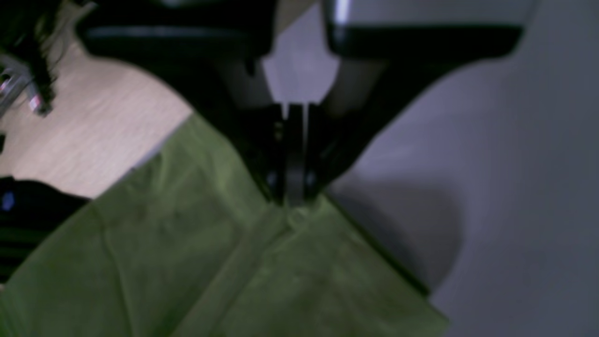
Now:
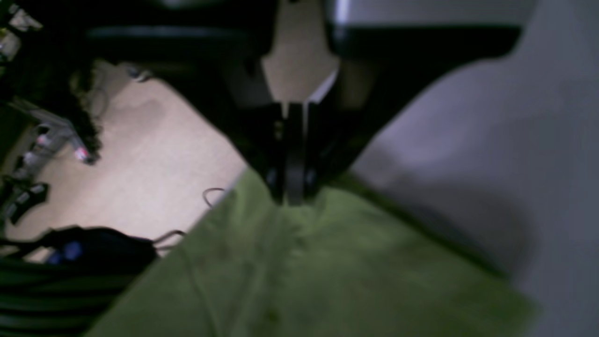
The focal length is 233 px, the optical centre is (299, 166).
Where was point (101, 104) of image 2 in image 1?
[60, 48]
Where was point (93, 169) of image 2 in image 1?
[44, 120]
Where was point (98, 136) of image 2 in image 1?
[53, 85]
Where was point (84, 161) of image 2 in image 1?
[37, 111]
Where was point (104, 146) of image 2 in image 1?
[57, 96]
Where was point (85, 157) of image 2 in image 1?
[38, 108]
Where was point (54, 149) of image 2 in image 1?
[12, 98]
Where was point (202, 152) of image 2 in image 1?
[165, 114]
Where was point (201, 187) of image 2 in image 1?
hidden
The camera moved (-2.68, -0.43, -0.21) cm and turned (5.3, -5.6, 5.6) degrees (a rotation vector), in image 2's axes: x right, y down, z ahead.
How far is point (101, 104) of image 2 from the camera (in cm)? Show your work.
In image 1: (60, 48)
Lens distortion: too large to triangulate
Depth ≈ 152.4 cm
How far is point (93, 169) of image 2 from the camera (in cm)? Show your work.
In image 1: (44, 120)
Lens distortion: too large to triangulate
Depth ≈ 132.0 cm
